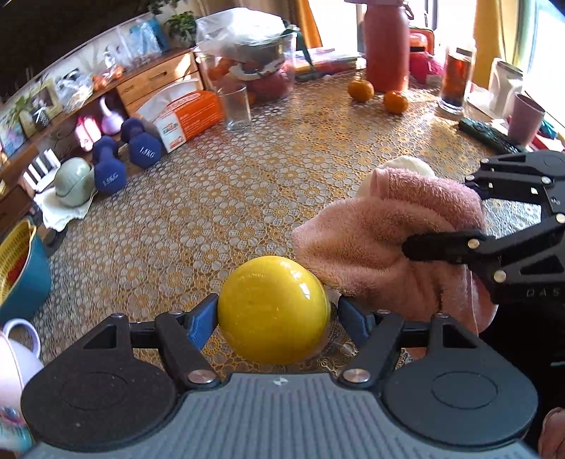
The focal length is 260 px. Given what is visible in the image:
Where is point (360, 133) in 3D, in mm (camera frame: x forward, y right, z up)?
(398, 133, 167)

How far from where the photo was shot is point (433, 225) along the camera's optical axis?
140 millimetres

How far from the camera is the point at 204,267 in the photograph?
285mm

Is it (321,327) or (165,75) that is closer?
(321,327)

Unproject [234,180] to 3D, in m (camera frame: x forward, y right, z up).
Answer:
(0.365, -0.063, 0.078)

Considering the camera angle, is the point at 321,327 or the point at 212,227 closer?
the point at 321,327

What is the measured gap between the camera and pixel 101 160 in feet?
1.327

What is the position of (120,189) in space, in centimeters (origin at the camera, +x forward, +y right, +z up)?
(40.4, -28.2, 8.2)

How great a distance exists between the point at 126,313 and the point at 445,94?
2.178ft

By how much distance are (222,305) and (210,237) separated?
0.193m

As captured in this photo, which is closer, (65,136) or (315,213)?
(315,213)

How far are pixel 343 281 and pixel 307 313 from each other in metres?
0.048

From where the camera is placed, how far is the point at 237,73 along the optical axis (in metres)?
0.468

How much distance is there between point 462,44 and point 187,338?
0.592 meters

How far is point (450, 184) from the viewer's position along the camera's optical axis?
0.140 m

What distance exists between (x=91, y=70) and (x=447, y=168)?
1.916 meters

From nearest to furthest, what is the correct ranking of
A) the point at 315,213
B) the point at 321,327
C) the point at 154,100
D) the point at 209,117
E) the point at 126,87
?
the point at 321,327
the point at 315,213
the point at 154,100
the point at 209,117
the point at 126,87

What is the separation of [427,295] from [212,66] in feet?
1.815

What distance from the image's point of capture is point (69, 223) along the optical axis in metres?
0.378

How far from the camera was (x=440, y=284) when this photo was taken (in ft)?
0.473

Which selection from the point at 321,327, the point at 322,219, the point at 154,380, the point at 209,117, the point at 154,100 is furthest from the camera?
the point at 209,117

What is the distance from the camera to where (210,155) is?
1.367 feet

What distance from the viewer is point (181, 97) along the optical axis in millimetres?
419
